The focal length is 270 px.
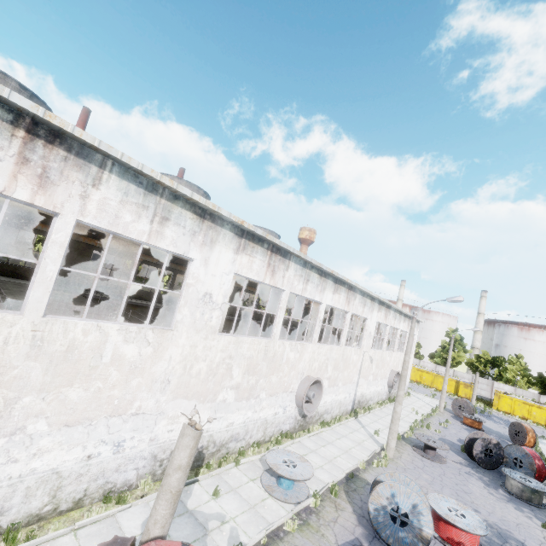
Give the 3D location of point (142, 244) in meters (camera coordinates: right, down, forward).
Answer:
(-4.14, -0.90, 8.63)

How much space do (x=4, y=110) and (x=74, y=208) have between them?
90.7 inches

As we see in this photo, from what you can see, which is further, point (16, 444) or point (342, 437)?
point (342, 437)

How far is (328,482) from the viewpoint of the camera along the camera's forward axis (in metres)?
12.2

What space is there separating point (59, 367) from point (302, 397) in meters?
12.2

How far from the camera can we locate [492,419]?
34.4 m

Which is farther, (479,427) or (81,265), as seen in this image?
(479,427)

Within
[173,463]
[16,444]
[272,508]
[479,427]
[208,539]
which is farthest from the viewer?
[479,427]

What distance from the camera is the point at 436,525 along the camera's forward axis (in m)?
10.8

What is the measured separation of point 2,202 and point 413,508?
28.6 m

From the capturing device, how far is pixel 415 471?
609 inches

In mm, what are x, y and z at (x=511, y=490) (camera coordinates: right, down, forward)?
(13723, 12544, 15711)

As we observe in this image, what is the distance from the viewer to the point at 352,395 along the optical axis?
22.6m

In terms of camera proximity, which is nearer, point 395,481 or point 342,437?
point 395,481

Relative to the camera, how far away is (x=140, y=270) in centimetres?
3416

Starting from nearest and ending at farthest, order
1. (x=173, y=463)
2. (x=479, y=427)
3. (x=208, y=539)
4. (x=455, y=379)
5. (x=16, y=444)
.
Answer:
(x=173, y=463) → (x=16, y=444) → (x=208, y=539) → (x=479, y=427) → (x=455, y=379)

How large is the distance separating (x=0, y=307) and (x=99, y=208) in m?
7.20

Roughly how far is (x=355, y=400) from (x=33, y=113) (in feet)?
83.5

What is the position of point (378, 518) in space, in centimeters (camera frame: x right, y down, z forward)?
(376, 876, 975)

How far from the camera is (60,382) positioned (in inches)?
287

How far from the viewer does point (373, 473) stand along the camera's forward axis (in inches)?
553

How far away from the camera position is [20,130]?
6.18 metres

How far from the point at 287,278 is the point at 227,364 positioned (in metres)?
5.16
